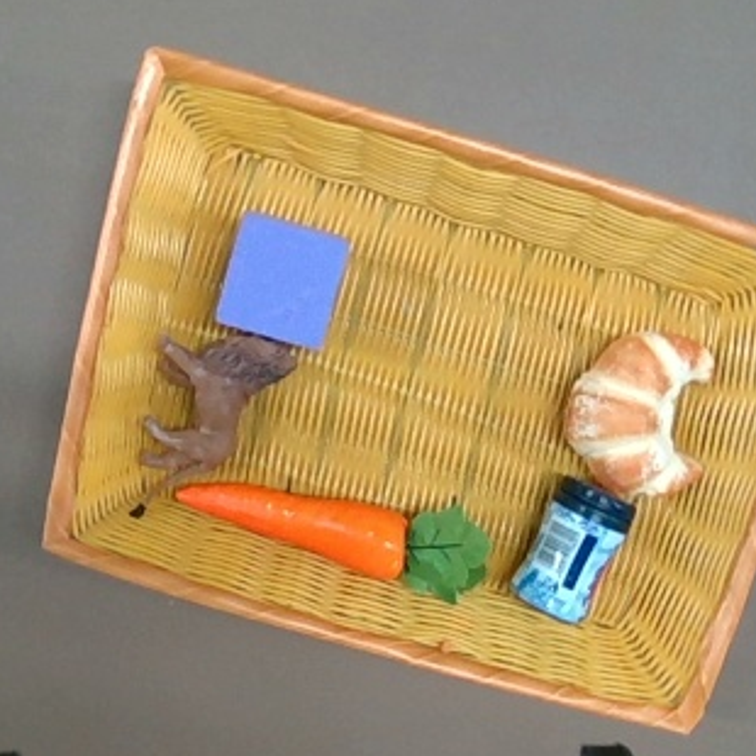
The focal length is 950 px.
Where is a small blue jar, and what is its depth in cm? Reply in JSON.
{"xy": [588, 523], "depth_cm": 54.5}
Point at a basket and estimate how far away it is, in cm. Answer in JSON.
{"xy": [501, 267], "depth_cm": 56.8}
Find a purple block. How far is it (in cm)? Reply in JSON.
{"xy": [284, 269], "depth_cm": 51.0}
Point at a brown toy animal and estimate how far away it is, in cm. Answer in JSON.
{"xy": [235, 367], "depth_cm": 54.8}
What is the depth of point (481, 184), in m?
0.522
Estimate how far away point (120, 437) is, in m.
0.552
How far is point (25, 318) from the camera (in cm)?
57.3
